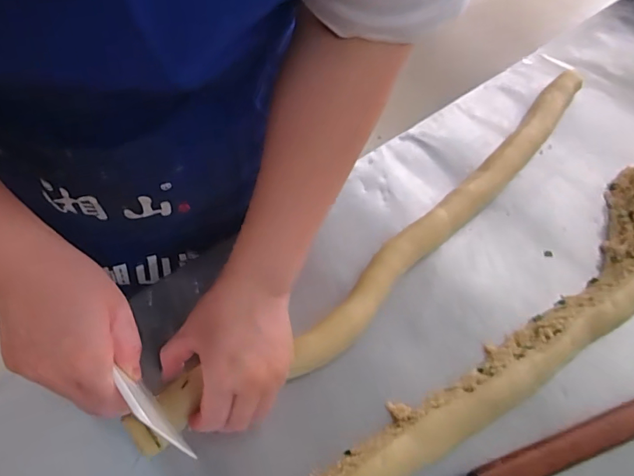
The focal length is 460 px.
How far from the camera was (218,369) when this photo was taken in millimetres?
331

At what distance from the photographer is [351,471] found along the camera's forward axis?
14.30 inches

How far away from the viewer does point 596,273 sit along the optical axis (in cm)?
54.1

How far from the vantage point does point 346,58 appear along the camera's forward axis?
1.089 feet

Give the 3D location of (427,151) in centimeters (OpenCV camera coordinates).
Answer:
(12.8, -10.3, 60.2)

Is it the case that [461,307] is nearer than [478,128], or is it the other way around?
[461,307]

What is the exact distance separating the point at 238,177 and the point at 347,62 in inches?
5.86

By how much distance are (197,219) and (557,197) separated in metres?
0.411

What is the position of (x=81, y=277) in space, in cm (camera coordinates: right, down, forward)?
(-15.8, 2.7, 28.8)

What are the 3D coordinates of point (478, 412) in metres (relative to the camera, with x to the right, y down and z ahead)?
(0.131, 0.148, 0.411)

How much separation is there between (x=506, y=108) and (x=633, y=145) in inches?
6.05

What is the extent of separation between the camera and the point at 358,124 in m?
0.348

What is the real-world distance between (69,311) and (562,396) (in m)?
0.433

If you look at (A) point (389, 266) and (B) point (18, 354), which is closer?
(B) point (18, 354)

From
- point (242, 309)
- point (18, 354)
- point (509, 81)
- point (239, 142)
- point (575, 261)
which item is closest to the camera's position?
point (18, 354)

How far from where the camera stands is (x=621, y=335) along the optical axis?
0.524 metres

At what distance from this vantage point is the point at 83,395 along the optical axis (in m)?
0.273

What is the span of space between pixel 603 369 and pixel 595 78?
0.427m

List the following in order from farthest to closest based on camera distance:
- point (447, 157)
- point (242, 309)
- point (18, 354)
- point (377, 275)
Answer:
1. point (447, 157)
2. point (377, 275)
3. point (242, 309)
4. point (18, 354)

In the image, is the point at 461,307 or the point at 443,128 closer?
the point at 461,307

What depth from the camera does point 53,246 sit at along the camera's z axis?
285 mm

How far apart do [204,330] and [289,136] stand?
162 mm

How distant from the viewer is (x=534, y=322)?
1.597ft
